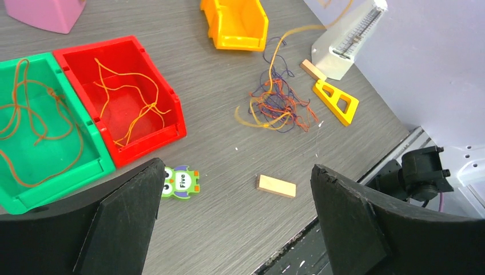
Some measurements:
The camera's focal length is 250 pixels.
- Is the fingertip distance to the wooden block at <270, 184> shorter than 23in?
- Yes.
